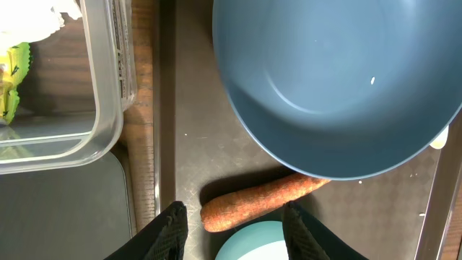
Operator: Where along the depth axis is the carrot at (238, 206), counting from the camera? Give it in metres.
Robot: Approx. 0.184 m.
Operator: Please report the left/right offset of the carrot from the gripper. Give it in metres.
Robot: 0.005 m to the right.
